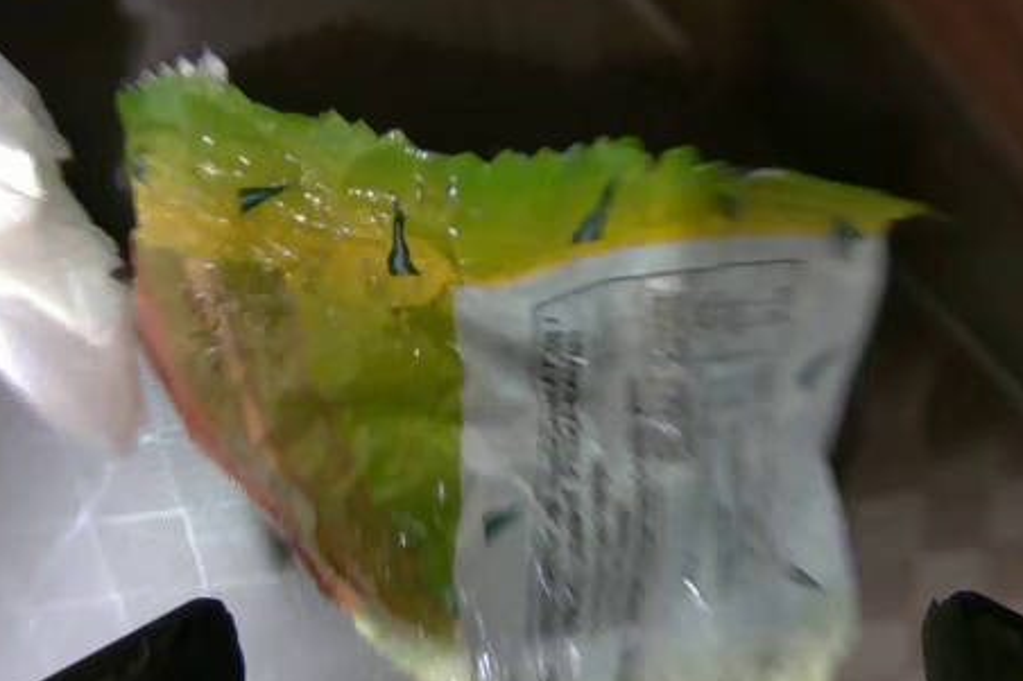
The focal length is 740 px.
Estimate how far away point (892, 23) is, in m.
0.095
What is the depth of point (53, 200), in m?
0.074
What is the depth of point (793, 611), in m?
0.088
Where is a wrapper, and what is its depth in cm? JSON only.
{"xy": [505, 356], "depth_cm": 6.8}
